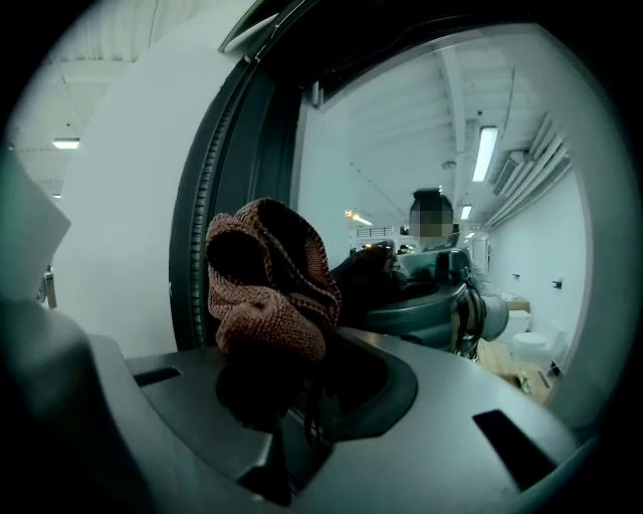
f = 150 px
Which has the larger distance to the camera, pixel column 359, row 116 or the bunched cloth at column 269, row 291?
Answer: Pixel column 359, row 116 is further.
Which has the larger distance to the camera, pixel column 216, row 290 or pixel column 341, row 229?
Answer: Pixel column 341, row 229 is further.
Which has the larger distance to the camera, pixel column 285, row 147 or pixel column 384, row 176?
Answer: Pixel column 384, row 176 is further.
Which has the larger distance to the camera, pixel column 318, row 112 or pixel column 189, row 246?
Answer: Pixel column 318, row 112 is further.
